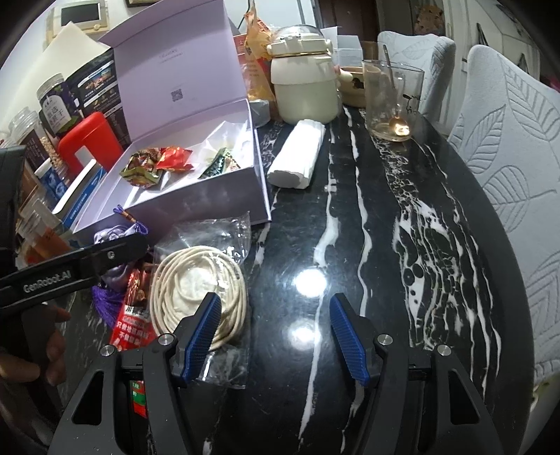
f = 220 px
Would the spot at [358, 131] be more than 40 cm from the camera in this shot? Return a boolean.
false
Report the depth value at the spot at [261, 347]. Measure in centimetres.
roughly 12.7 cm
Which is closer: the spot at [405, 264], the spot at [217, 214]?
the spot at [405, 264]
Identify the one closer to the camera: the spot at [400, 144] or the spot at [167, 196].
the spot at [167, 196]
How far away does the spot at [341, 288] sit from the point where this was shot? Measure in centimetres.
roughly 14.2 cm
